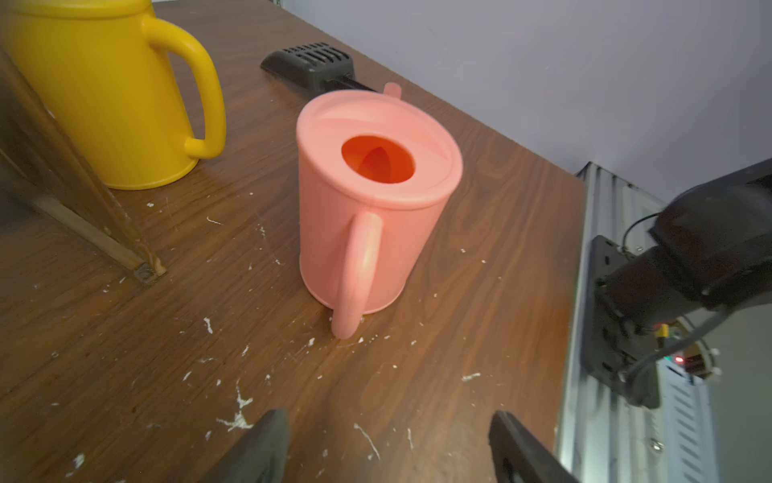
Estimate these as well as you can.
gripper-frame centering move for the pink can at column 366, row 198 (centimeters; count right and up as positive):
(-1.0, 5.4)
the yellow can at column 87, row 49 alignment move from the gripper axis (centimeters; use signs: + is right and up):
(-17.6, 12.1)
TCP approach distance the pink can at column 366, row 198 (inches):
2.7
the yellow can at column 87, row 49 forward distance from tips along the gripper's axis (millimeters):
134
